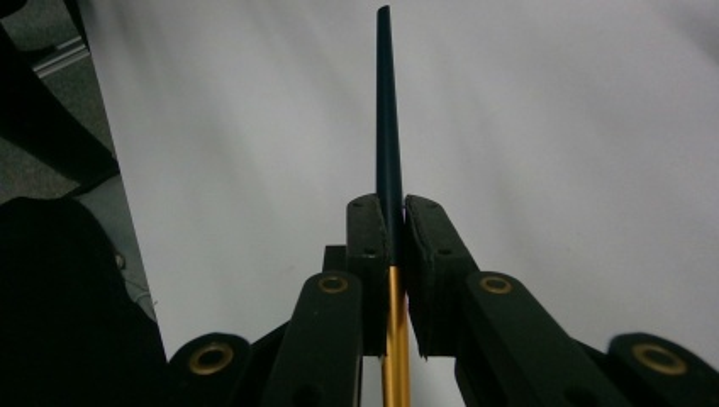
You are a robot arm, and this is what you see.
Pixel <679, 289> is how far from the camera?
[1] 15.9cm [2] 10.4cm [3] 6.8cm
1
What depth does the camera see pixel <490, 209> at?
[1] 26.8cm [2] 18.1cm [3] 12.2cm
2
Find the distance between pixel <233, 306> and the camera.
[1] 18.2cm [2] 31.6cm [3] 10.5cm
1
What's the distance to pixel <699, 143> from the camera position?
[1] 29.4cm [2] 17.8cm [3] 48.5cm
2
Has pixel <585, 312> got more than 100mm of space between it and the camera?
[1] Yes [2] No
1
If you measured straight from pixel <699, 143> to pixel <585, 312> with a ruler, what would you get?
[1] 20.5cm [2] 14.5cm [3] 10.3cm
3
